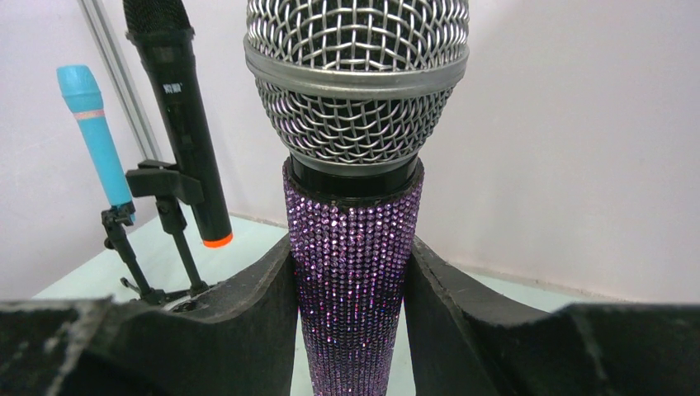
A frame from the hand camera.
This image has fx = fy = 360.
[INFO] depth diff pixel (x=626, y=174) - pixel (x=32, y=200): -8 inches
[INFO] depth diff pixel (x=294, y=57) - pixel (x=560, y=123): -16 inches
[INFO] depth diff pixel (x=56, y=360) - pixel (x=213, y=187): -13 inches
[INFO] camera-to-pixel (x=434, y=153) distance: 22 inches
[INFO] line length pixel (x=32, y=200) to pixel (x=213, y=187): 23 inches
